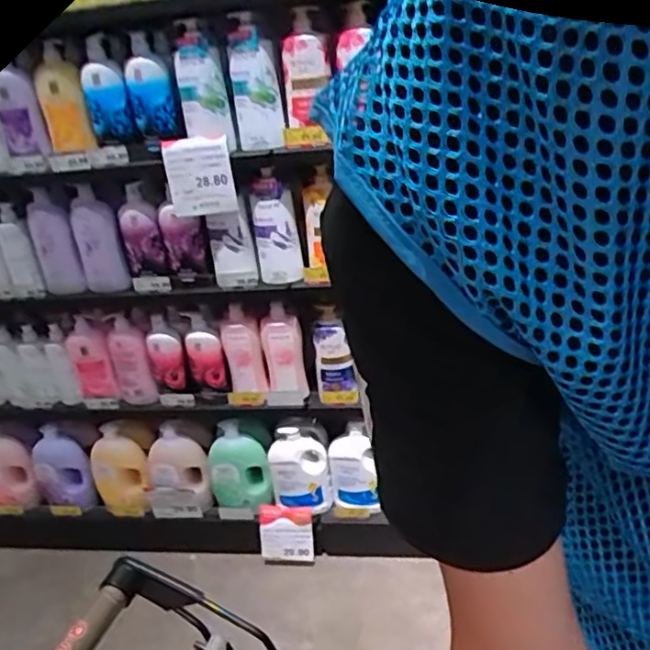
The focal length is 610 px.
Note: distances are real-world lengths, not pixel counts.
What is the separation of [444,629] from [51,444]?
1206 millimetres

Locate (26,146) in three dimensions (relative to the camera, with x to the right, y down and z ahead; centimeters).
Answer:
(-59.6, -35.6, 120.9)

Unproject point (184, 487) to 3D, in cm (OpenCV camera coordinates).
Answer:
(-39.2, 45.3, 168.6)

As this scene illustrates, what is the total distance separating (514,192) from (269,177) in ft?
3.67

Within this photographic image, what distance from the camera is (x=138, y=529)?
5.806 ft

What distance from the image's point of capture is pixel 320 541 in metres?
1.67

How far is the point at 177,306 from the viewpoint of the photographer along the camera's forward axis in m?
1.47

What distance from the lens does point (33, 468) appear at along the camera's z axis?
1.82m

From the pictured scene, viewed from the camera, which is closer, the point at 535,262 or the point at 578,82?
the point at 578,82

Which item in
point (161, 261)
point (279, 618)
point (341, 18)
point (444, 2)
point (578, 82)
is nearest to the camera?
point (578, 82)

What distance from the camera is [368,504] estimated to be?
1655 mm

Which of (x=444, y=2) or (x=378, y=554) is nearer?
(x=444, y=2)

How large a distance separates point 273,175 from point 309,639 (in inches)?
44.67

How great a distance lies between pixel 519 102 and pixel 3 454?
6.361 ft

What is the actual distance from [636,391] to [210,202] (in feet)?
3.74

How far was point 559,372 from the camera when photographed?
8.91 inches

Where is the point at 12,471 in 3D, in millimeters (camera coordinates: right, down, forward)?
(-939, 440, 1821)

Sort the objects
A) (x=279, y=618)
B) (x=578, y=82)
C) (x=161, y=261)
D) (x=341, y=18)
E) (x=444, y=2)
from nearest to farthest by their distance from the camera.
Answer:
(x=578, y=82), (x=444, y=2), (x=341, y=18), (x=161, y=261), (x=279, y=618)

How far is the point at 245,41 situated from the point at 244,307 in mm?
593

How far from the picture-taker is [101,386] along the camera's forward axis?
1646 millimetres

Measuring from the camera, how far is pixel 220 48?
1.18 m

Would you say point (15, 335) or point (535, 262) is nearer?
point (535, 262)

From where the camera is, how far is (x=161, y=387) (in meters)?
1.60
